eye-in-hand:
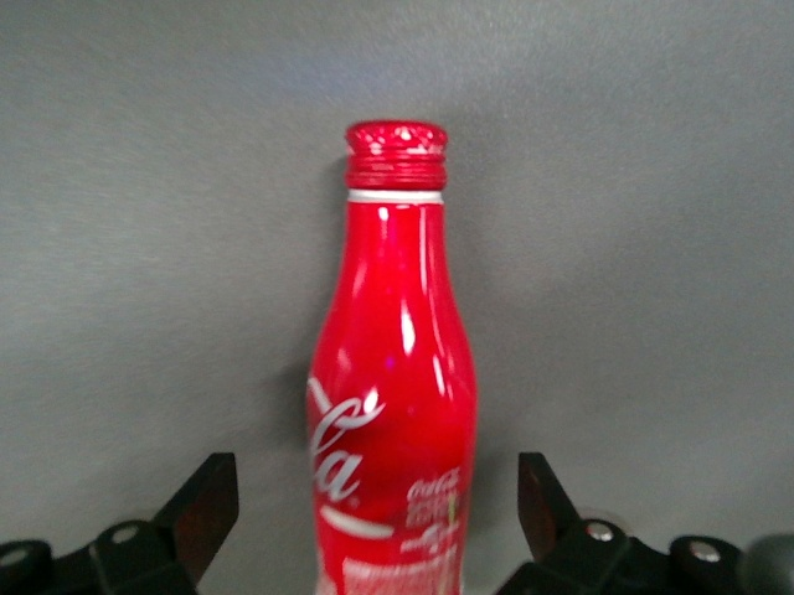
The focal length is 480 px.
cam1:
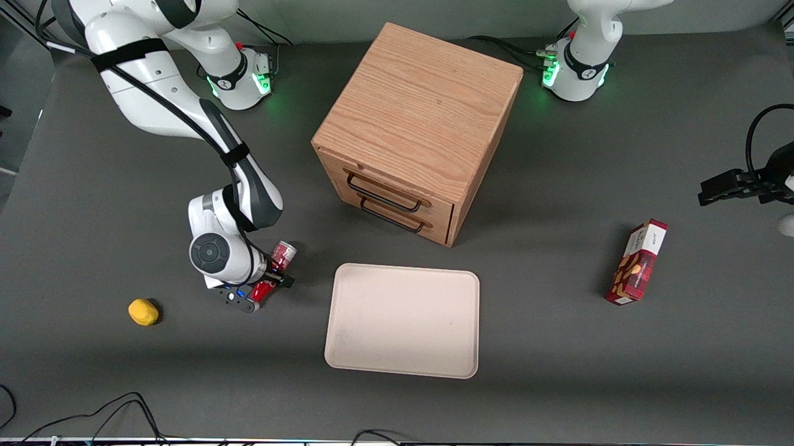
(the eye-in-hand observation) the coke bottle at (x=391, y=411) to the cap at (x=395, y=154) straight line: 6.3cm
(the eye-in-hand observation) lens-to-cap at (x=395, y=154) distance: 11.7cm
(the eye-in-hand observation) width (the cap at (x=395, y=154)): 1.7cm
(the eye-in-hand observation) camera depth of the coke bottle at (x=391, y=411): 11.7cm
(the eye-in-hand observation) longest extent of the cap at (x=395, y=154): 2.5cm
